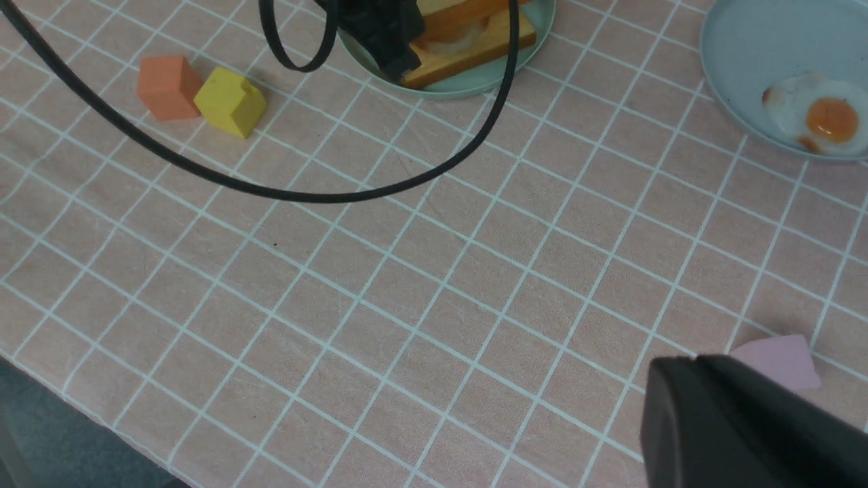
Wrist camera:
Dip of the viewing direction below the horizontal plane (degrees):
67
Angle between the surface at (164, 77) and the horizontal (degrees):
4
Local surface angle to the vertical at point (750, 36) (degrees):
90
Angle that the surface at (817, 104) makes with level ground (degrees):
10
